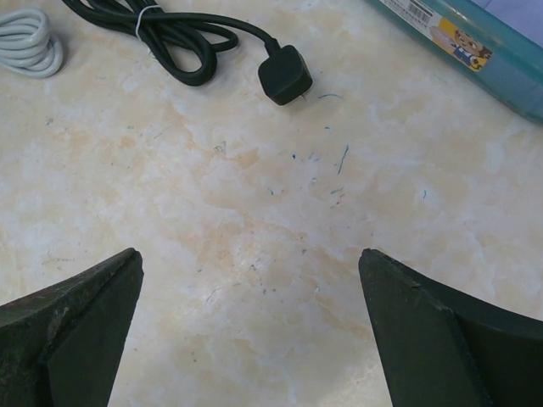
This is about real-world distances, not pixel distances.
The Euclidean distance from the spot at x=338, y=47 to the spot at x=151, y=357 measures 0.30 m.
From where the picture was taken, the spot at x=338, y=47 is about 0.31 m away.
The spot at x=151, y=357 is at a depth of 0.28 m.
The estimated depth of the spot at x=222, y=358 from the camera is 0.28 m.
